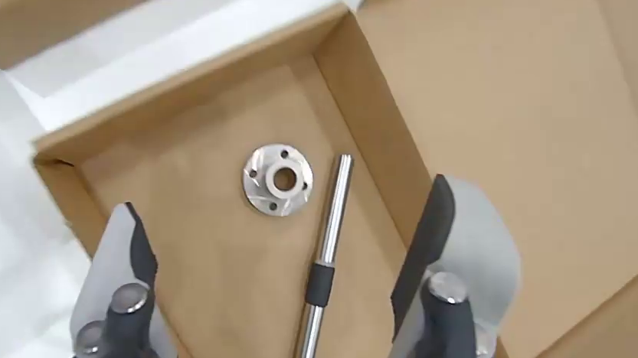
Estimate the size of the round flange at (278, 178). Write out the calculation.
True span ≈ 5.6 cm
Edges: (278, 143), (278, 216)
Span in pixels = 216 − 143 = 73 px
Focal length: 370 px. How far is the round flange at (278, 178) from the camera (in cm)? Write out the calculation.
Distance from the camera = focal length × true span ÷ span in pixels = 370 × 5.6 ÷ 73 = 28.4 cm
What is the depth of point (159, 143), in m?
0.273
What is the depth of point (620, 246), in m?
0.290
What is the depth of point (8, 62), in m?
0.236
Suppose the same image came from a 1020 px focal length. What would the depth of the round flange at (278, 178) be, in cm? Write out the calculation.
Distance from the camera = focal length × true span ÷ span in pixels = 1020 × 5.6 ÷ 73 = 78.2 cm
